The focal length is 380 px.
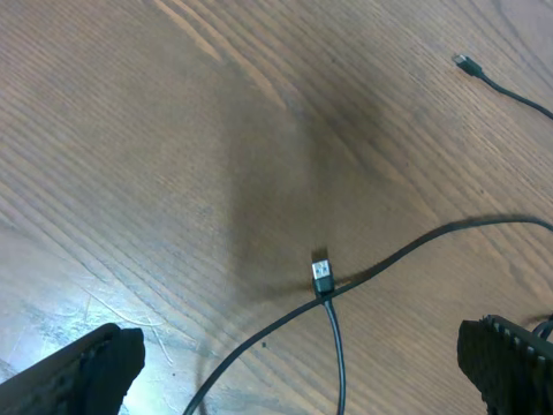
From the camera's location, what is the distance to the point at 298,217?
0.288m

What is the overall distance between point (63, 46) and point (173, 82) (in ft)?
0.254

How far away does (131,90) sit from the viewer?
27.8 centimetres

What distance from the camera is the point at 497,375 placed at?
8.0 cm

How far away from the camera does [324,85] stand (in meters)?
0.309

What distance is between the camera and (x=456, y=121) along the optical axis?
329mm

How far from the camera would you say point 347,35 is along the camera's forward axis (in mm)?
320

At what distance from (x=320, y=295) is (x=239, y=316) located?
63mm

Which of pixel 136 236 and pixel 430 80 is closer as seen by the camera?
pixel 136 236

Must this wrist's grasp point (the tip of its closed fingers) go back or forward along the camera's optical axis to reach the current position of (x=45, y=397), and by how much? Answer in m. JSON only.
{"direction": "back", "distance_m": 0.027}

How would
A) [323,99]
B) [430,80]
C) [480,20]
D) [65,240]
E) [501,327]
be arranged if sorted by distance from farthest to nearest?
[480,20]
[430,80]
[323,99]
[65,240]
[501,327]

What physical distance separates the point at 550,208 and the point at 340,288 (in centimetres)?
22.4

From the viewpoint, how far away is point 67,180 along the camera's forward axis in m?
0.262

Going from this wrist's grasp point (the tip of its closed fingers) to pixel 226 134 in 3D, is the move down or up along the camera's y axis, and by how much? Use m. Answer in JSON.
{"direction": "up", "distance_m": 0.089}

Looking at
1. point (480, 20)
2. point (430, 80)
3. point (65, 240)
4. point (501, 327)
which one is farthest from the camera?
point (480, 20)

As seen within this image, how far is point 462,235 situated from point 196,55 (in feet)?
0.867

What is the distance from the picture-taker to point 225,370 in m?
0.263

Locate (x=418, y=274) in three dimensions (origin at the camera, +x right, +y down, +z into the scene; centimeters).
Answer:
(11.7, 5.6, 30.1)

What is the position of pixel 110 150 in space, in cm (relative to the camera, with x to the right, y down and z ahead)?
(-11.6, -4.0, 26.9)

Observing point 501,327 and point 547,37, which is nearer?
point 501,327

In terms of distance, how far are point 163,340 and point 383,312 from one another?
6.47 inches

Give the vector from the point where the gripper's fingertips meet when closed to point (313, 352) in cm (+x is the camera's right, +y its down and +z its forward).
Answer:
(2.3, 7.4, 18.1)

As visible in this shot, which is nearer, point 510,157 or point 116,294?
point 116,294

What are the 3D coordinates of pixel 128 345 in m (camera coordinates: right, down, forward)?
(-0.038, 0.035, 0.098)

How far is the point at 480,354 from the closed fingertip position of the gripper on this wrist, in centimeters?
4.5

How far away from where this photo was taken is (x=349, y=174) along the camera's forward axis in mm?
302

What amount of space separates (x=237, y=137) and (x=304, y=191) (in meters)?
0.066
